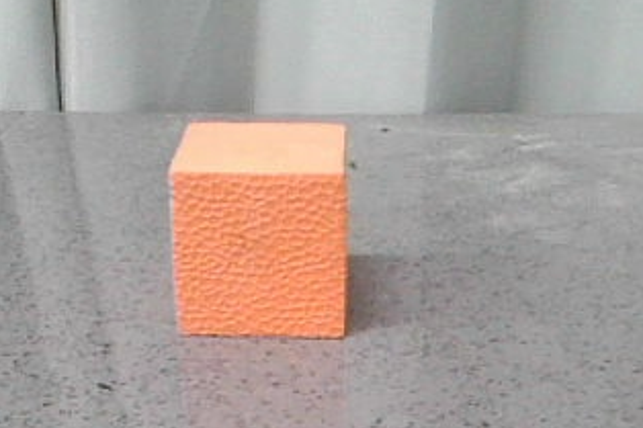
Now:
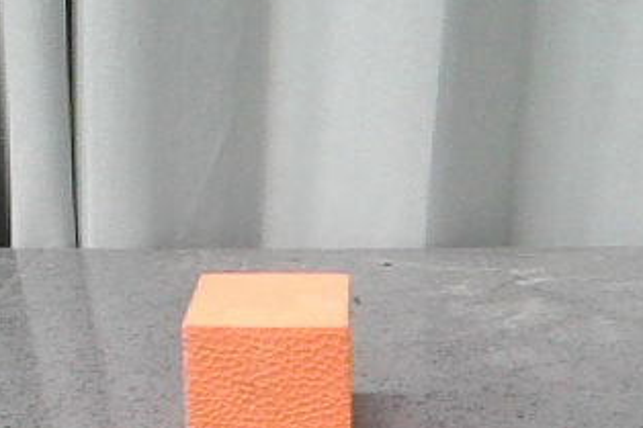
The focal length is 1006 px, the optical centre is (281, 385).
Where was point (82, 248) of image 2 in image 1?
[66, 112]
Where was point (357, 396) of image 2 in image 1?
[351, 257]
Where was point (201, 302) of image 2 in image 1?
[189, 148]
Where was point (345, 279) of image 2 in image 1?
[341, 129]
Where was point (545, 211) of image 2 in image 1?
[551, 77]
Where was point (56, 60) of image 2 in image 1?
out of view
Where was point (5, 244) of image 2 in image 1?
out of view
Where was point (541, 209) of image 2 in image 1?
[546, 75]
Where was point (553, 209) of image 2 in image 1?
[559, 75]
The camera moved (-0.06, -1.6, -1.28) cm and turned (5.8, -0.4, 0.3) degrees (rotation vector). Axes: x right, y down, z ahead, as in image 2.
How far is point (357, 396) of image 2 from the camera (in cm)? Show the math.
In image 1: (351, 257)
Lens distortion: small
Without the rotation = (351, 257) rotated by (-5.8, 0.4, -0.3) degrees = (357, 359)
Shift in y = 359 - 396 = -37 px
Pixels from centre = 359 - 385 = -26 px
Depth = (focal length * move down - pixels from centre * move ahead) / shift = (1006 * (-1.6) - (-26) * (-1.28)) / (-37) = (-1609.6 - 33.28) / (-37) = -1642.88 / (-37) = 44.4 cm
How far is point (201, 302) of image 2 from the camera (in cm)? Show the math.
In image 1: (189, 148)
Lens distortion: small
Without the rotation = (189, 148) rotated by (-5.8, 0.4, -0.3) degrees = (197, 254)
Shift in y = 254 - 302 = -48 px
Pixels from centre = 254 - 385 = -131 px
Depth = (focal length * move down - pixels from centre * move ahead) / shift = (1006 * (-1.6) - (-131) * (-1.28)) / (-48) = (-1609.6 - 167.68) / (-48) = -1777.28 / (-48) = 37.0 cm
